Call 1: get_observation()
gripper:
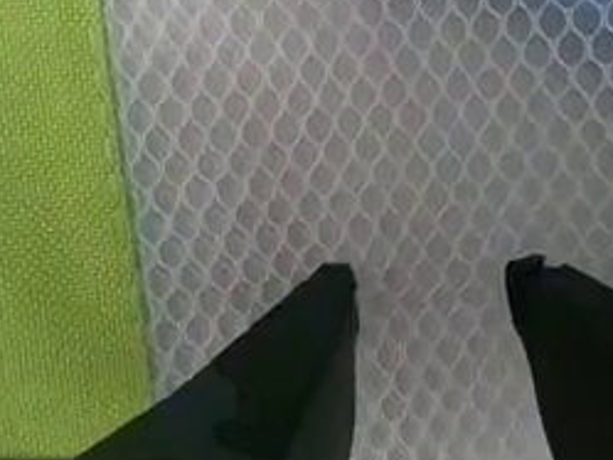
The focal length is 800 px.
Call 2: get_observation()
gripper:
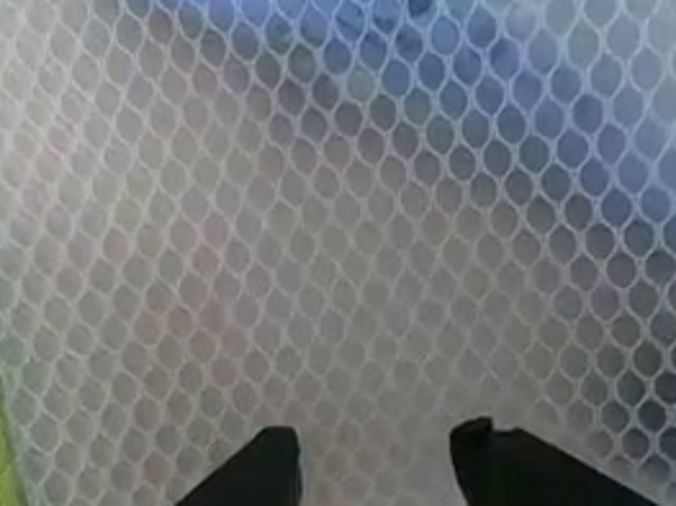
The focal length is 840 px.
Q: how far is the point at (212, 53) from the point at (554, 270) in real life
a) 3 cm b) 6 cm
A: b
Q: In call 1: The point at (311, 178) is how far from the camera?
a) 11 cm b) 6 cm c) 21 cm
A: a
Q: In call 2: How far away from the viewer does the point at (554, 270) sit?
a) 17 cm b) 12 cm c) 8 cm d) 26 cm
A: b
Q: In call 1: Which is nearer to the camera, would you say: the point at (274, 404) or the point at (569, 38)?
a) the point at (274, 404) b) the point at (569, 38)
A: a
